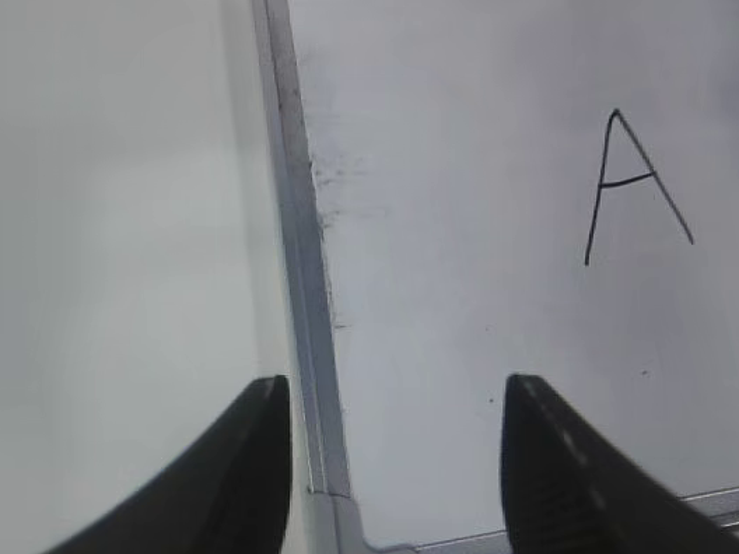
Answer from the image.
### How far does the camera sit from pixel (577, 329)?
0.326 m

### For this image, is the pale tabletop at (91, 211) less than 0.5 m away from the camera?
yes

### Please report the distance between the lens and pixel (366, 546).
0.293 m

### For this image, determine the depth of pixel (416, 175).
0.331 m

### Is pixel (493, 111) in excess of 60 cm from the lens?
no

